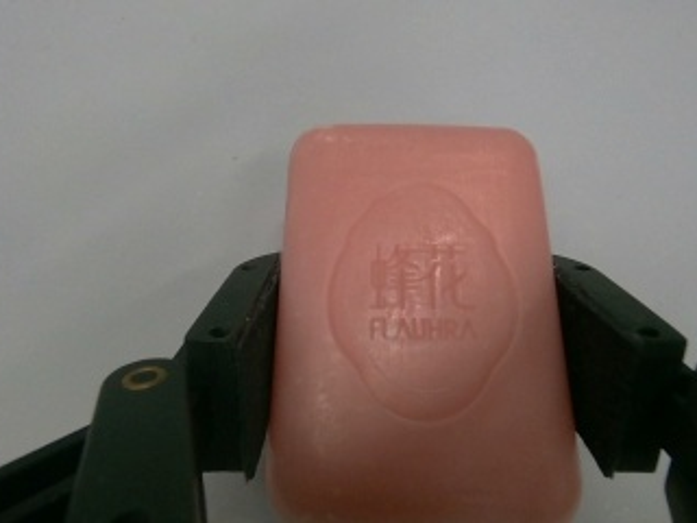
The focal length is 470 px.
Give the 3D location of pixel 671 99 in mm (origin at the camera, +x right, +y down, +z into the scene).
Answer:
(95, -48, 136)

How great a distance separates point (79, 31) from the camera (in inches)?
5.50

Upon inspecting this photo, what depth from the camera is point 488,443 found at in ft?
0.230

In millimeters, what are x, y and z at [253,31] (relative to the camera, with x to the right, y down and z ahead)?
(-28, -69, 141)

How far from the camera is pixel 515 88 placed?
5.35 inches

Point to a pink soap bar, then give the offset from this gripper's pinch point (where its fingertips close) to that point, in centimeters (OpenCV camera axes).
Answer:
(421, 327), offset (-0.1, 0.4, -3.8)

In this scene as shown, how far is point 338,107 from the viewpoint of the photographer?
0.434 ft

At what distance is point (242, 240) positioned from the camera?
11.9 cm

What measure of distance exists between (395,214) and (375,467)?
4.0cm

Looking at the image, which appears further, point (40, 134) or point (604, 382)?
point (40, 134)

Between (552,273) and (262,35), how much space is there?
0.110 m

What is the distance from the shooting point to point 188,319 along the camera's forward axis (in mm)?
112

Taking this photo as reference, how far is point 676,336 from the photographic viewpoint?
6.4cm

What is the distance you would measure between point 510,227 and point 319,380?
4.1 centimetres

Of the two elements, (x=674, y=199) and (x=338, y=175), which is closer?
(x=338, y=175)

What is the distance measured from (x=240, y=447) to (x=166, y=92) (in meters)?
0.104

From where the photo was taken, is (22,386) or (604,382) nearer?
(604,382)

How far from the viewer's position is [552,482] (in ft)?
0.230
